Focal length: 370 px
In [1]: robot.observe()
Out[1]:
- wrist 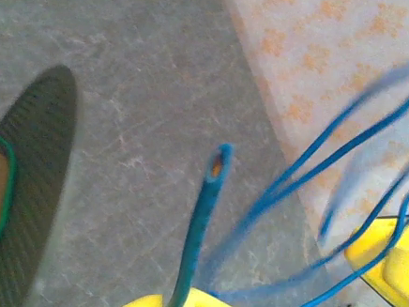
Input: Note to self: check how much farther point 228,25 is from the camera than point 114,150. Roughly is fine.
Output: 303 millimeters.
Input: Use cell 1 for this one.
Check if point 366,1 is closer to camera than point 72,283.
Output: No.
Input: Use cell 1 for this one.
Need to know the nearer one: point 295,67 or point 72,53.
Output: Point 72,53.
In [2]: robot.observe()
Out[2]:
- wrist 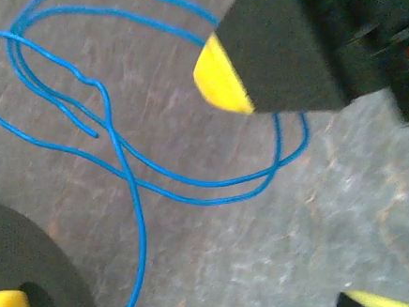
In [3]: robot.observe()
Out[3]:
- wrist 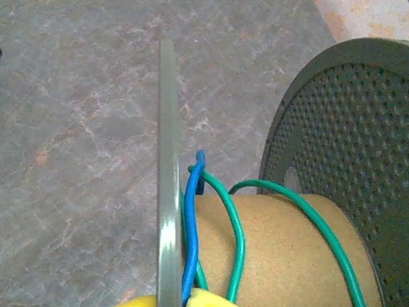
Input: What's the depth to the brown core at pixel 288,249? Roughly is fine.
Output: 134 millimeters.
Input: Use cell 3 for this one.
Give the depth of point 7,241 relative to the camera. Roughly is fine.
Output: 330 millimeters.
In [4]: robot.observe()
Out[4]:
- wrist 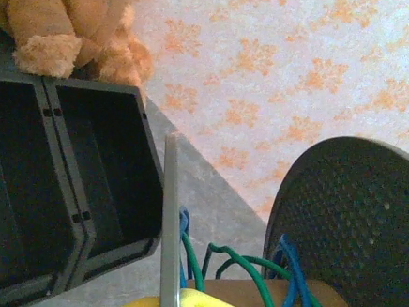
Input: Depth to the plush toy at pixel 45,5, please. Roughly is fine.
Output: 299 millimeters.
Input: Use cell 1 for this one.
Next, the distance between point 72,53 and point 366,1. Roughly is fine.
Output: 500 millimeters.
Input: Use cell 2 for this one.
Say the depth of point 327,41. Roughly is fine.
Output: 133 millimeters.
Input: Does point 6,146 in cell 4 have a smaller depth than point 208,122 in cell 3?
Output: Yes.
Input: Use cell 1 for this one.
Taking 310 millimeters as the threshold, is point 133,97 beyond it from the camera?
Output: Yes.
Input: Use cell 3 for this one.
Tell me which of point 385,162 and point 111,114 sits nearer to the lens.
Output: Point 385,162.
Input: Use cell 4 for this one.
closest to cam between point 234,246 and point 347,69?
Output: Point 347,69.
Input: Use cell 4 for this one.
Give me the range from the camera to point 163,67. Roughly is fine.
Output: 513 millimeters.
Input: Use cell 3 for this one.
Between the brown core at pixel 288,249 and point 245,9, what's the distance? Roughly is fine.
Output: 545 millimeters.
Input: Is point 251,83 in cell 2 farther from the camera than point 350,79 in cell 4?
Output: No.
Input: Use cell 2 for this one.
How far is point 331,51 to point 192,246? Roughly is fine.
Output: 277 millimeters.
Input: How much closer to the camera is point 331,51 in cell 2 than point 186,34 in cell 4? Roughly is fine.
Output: 343 millimeters.
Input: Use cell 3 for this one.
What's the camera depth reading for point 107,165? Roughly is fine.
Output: 406 millimeters.
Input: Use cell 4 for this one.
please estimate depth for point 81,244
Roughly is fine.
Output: 282 millimeters.
